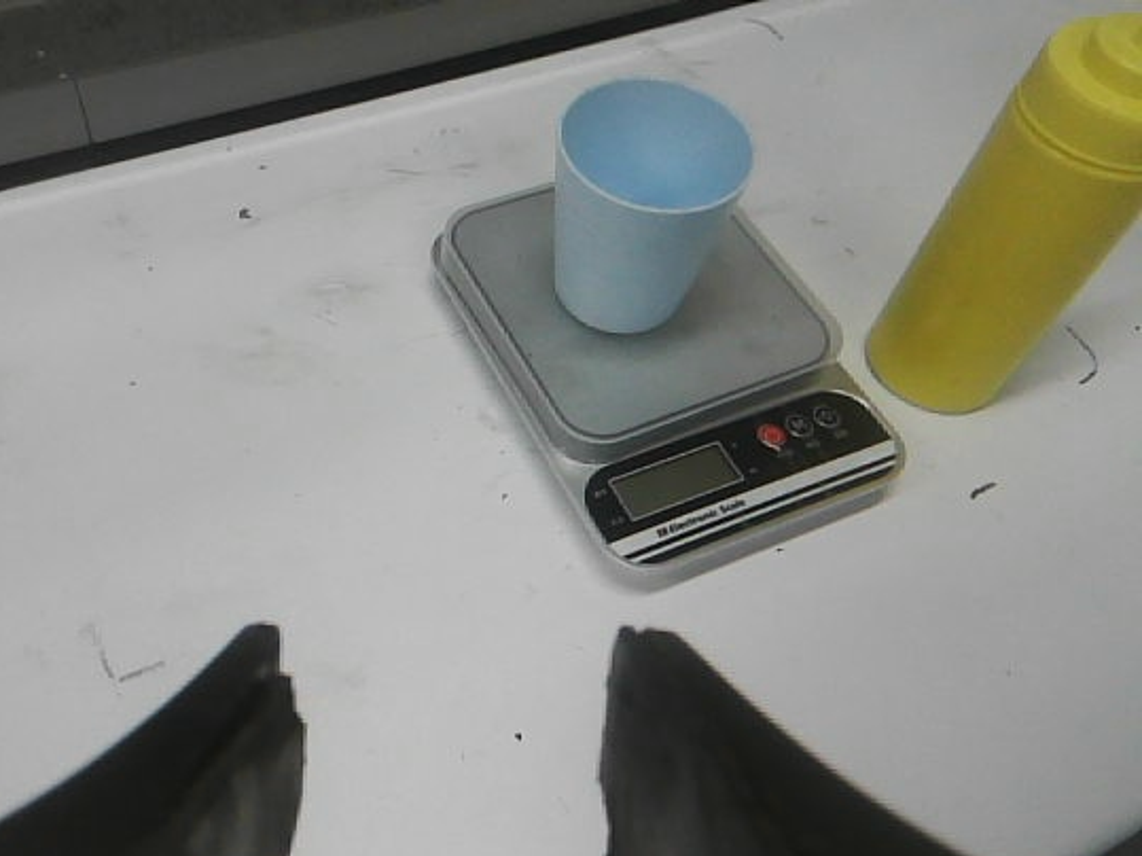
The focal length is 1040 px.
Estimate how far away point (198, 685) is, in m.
0.104
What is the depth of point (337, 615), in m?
0.408
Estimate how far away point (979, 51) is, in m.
0.654
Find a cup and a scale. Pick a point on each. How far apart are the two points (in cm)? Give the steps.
Cup: pixel (655, 153), depth ~ 43.1 cm
Scale: pixel (710, 435), depth ~ 44.2 cm
Difference across the image ~ 11.9 cm
Depth difference = 44.2 - 43.1 = 1.1 cm
Total distance = sqrt(difference across the image**2 + depth difference**2) = sqrt(11.9**2 + 1.1**2) = 12.0 cm
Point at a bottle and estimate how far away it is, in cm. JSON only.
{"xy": [1045, 195], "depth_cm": 38.4}
